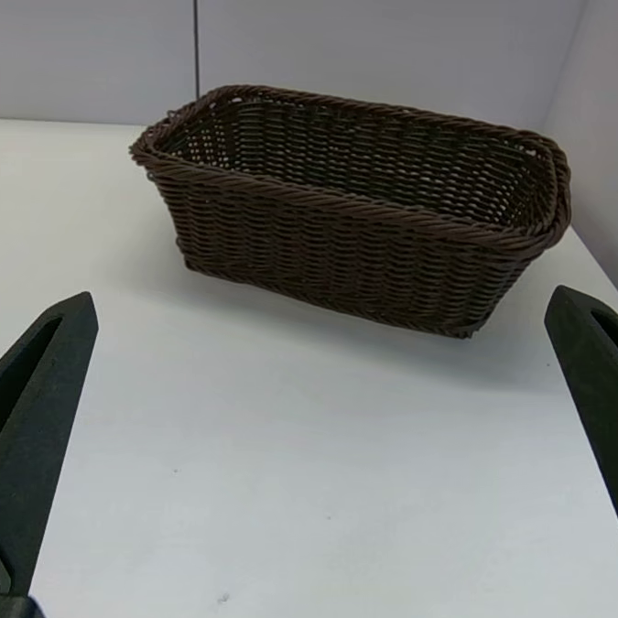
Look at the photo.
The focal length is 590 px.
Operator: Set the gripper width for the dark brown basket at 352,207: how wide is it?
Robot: 26.2 cm.
